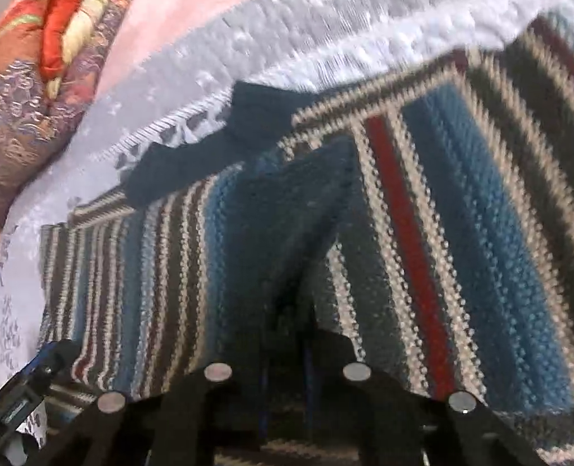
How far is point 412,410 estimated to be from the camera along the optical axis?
2.52 inches

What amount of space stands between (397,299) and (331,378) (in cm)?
7.7

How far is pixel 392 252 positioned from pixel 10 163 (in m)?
0.632

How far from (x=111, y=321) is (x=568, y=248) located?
0.289 m

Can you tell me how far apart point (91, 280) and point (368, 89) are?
0.279m

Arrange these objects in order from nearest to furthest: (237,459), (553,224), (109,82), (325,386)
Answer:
1. (325,386)
2. (553,224)
3. (237,459)
4. (109,82)

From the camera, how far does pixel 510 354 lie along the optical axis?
108 mm

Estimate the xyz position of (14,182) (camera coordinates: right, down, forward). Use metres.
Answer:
(-0.556, -0.099, 0.533)

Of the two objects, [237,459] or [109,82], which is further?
[109,82]

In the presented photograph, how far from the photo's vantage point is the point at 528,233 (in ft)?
0.373

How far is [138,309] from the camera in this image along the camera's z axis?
0.220 m

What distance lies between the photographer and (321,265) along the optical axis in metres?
0.172

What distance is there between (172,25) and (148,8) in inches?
7.83

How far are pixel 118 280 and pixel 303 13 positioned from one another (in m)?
0.281

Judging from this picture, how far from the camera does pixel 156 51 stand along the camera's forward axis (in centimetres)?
40.7

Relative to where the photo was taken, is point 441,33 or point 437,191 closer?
point 437,191

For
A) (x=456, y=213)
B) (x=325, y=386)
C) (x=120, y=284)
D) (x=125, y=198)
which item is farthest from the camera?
(x=125, y=198)

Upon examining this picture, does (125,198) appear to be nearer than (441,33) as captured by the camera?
No

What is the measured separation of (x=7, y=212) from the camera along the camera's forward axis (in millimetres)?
648

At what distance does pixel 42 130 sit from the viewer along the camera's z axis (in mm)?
408

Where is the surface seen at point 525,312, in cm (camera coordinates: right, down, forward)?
(9.3, 3.2, 10.9)

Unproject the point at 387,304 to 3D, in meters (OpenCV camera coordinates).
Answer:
(0.045, 0.032, 0.148)

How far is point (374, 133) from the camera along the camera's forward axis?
0.173 m
